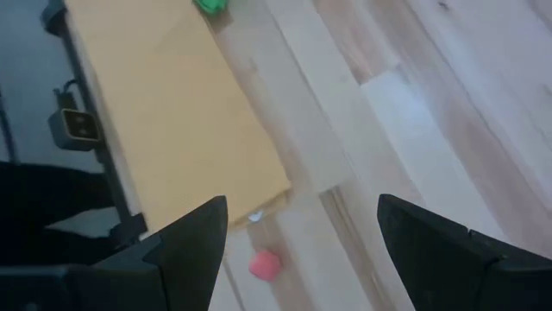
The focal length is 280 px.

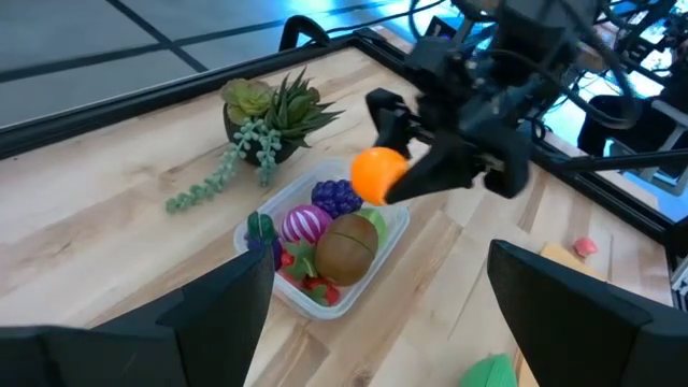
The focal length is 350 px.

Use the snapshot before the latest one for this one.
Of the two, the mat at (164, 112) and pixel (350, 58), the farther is the mat at (164, 112).
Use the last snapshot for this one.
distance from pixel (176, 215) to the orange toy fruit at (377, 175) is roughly 21.4 centimetres
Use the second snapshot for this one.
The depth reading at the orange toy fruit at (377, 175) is 30.0 centimetres.
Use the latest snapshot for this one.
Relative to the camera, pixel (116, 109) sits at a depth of 40.9 centimetres.
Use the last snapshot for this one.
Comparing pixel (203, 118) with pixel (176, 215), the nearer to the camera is pixel (176, 215).
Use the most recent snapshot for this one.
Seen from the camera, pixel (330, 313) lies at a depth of 28.6 centimetres.
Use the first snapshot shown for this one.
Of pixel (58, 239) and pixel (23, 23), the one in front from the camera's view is pixel (58, 239).
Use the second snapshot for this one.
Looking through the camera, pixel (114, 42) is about 188.2 centimetres away.
